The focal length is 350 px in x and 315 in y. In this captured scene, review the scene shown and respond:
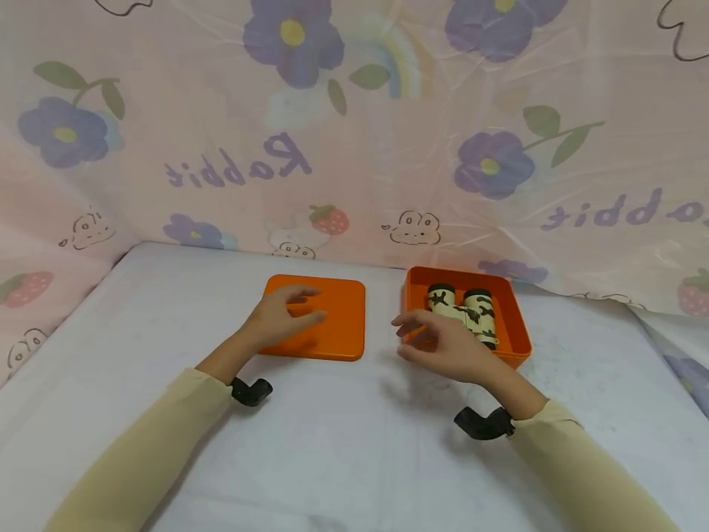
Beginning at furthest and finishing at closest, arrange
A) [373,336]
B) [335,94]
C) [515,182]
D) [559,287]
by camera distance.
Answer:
[559,287]
[373,336]
[515,182]
[335,94]

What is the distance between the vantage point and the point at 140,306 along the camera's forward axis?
0.579 m

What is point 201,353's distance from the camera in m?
0.519

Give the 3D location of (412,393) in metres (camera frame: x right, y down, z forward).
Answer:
(0.084, 0.206, 0.507)

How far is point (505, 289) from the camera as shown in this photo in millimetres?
616

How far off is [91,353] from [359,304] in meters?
0.419

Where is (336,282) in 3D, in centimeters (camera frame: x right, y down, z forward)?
(-3.5, 3.5, 64.0)

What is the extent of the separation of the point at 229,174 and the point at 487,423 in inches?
20.56

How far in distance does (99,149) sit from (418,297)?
0.584 m

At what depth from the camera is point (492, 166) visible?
481mm

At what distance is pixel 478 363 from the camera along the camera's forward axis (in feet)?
1.252

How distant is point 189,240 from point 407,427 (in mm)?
556

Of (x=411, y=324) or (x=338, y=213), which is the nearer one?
(x=411, y=324)

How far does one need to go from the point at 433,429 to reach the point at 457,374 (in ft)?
0.445

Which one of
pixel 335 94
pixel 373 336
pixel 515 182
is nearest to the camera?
pixel 335 94

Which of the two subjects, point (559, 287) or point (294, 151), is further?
point (559, 287)

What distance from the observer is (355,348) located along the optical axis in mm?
549

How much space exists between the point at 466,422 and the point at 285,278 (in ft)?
1.310

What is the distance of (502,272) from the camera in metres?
0.675

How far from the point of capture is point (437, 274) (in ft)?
2.103

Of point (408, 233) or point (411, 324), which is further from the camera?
point (408, 233)

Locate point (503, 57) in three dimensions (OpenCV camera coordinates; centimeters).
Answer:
(16.3, -25.2, 38.2)

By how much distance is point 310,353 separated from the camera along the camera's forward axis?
53.8cm
